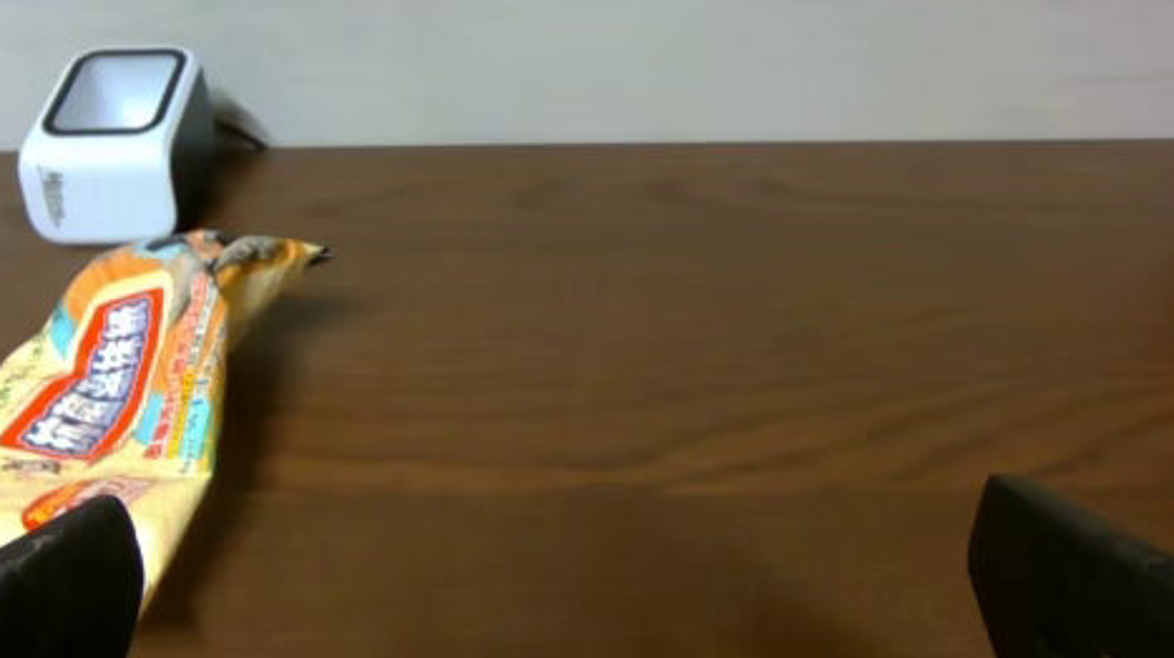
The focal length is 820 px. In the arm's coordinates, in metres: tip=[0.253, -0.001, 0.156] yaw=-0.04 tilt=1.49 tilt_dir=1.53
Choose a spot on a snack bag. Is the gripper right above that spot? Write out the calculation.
Snack bag: at (89, 423)
Where the gripper would land: below the picture
Error right in the picture: about -0.171 m
Error up in the picture: about 0.170 m
Picture right, in the arm's axes = (cos(yaw), sin(yaw)) = (cos(-0.04), sin(-0.04)) = (0.999, -0.040)
Picture up, in the arm's axes = (-sin(yaw), cos(yaw)) = (0.040, 0.999)
Move = error right * picture right + error up * picture up = -0.171 * (0.999, -0.040) + 0.170 * (0.040, 0.999) = (-0.164, 0.177) m
New position = tip + move = (0.253, -0.001) + (-0.164, 0.177) = (0.089, 0.176) m
Length of the move = sqrt((-0.164)^2 + 0.177^2) = 0.241 m
Lined up (within 0.02 m)? 0.241 >= 0.02, so no
